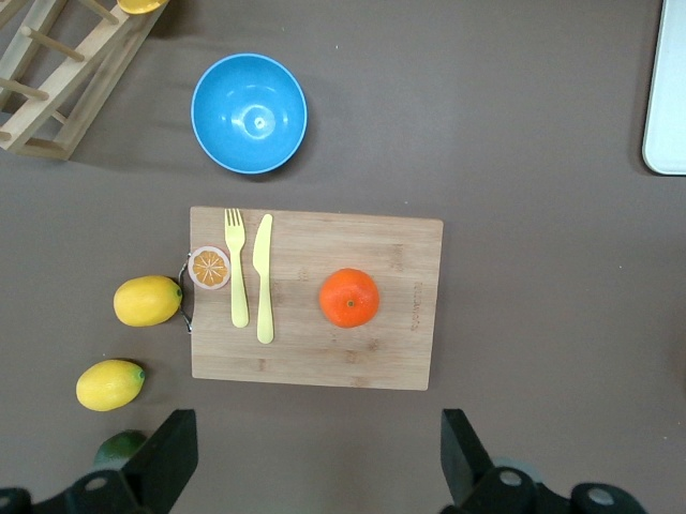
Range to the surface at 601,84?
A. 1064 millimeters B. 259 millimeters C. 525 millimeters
C
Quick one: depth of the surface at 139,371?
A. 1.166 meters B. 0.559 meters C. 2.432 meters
B
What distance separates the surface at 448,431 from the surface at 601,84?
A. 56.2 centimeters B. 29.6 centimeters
A
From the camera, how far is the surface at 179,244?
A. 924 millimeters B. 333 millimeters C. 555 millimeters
C
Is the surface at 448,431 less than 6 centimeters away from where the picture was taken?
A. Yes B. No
B
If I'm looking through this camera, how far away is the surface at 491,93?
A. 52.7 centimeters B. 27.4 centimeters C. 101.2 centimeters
A
